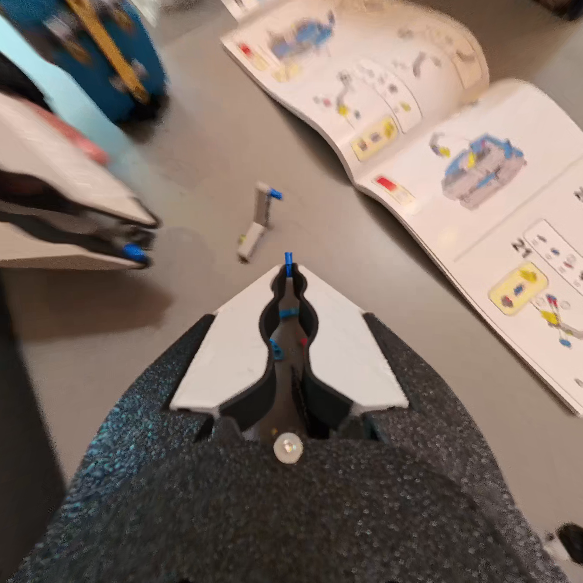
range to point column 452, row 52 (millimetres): 170
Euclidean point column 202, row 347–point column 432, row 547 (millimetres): 70
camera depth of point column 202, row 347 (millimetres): 80
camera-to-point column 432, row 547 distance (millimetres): 39
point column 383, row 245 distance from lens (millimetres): 166
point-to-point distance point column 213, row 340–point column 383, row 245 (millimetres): 131
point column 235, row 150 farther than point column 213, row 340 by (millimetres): 109
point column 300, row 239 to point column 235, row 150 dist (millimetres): 92
